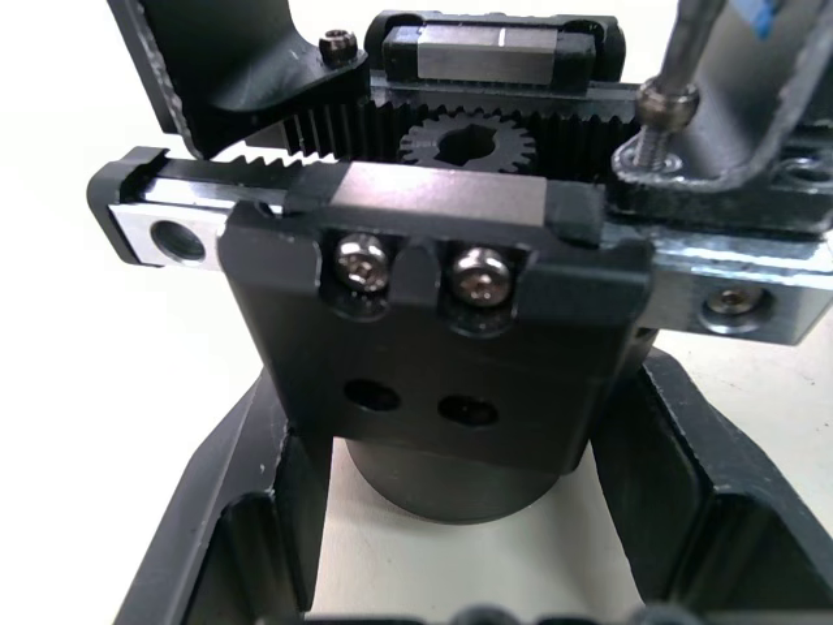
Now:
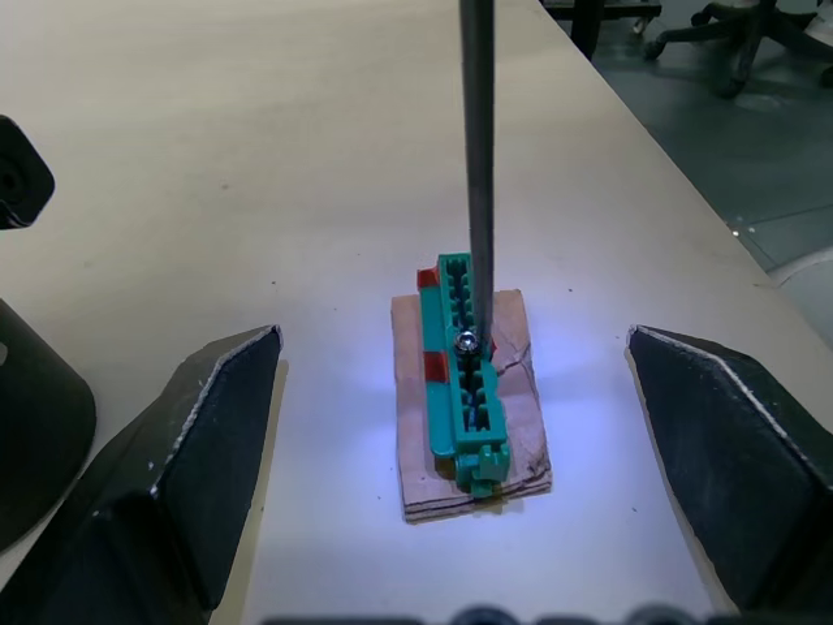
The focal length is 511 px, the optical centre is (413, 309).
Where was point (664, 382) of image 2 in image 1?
on the gripper
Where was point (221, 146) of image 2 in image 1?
hidden
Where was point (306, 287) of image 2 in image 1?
hidden
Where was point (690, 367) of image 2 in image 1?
on the gripper
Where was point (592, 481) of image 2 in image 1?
out of view
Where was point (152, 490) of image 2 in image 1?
on the gripper
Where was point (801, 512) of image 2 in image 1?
on the gripper
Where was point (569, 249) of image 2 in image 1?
out of view
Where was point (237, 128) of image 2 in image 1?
hidden
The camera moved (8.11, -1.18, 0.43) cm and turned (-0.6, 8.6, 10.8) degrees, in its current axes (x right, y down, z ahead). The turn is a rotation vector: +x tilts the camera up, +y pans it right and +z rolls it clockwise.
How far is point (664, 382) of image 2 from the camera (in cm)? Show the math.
Same point in image 1: it moves with the camera, so can't triangulate
Depth by eye ~ 8.8 cm
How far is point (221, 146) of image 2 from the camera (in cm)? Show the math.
Same point in image 1: hidden, so can't triangulate
Depth by eye ~ 16.3 cm
